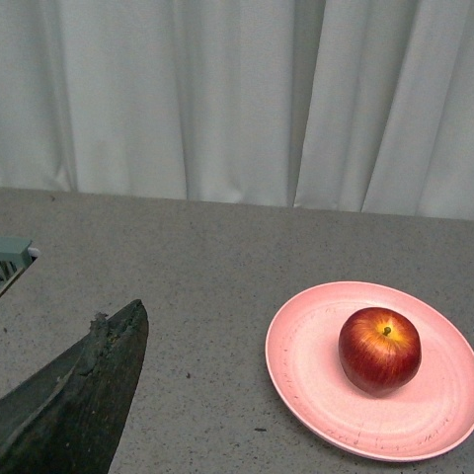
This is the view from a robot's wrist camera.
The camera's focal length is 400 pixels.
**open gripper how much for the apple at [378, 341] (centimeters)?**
Edge to edge, the apple at [378, 341] spans 7.7 cm.

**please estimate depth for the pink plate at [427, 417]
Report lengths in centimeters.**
The pink plate at [427, 417] sits 37.9 cm from the camera.

